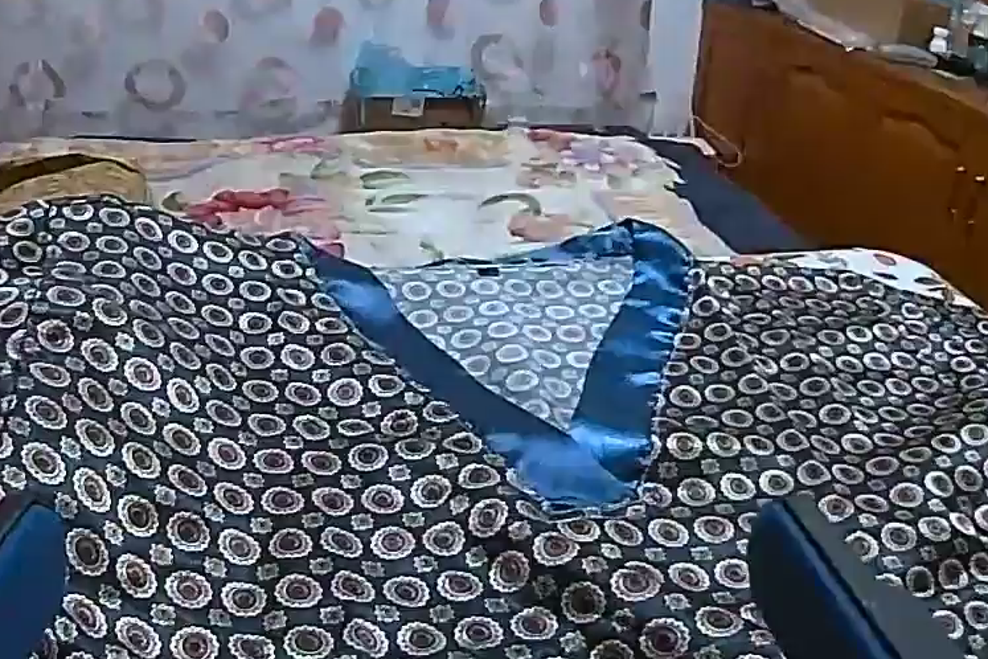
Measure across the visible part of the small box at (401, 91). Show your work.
Actual span ≈ 34.6 cm
Edges: (350, 85), (485, 102)
Apparent span = √((485 - 350)² + (102 - 85)²) = 136 px
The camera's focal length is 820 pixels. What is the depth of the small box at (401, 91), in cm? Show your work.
Depth = focal length × actual span / apparent span = 820 × 34.6 / 136 = 208.6 cm
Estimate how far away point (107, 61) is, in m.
1.987
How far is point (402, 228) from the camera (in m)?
1.133
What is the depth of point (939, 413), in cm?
34.5
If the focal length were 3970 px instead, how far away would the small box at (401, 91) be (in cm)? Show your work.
Depth = focal length × actual span / apparent span = 3970 × 34.6 / 136 = 1010.0 cm
